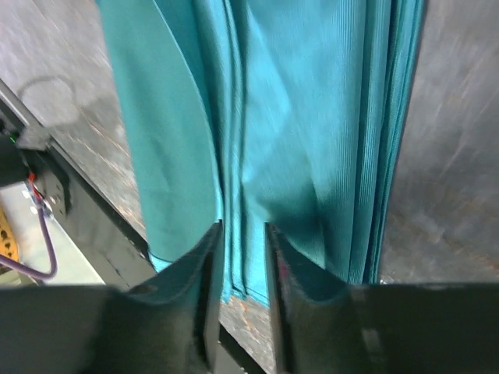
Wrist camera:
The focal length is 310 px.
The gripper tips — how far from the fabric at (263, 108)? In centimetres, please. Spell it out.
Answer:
Six centimetres.
